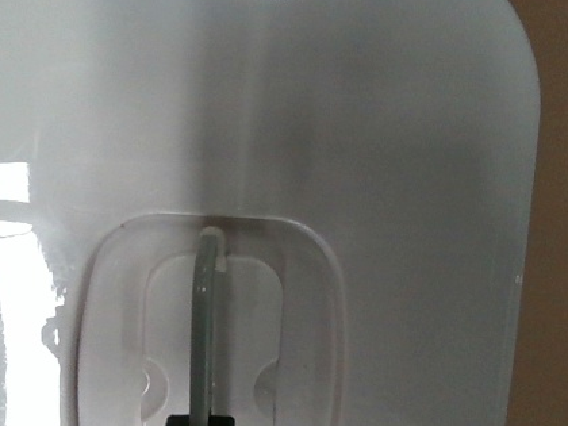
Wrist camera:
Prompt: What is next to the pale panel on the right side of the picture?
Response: a plain brown surface

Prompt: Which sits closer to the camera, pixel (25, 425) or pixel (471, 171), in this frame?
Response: pixel (25, 425)

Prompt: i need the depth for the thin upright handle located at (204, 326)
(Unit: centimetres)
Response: 17.9

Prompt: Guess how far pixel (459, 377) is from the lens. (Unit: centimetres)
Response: 21.2

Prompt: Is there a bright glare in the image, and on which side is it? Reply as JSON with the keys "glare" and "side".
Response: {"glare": true, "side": "left"}

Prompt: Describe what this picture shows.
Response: A close view of a shiny pale grey panel with a rounded corner and a recessed area that has a narrow grey bar running up it, with a brown surface beside the panel.

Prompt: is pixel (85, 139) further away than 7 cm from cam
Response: Yep

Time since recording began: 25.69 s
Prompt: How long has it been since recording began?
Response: 25.69 s

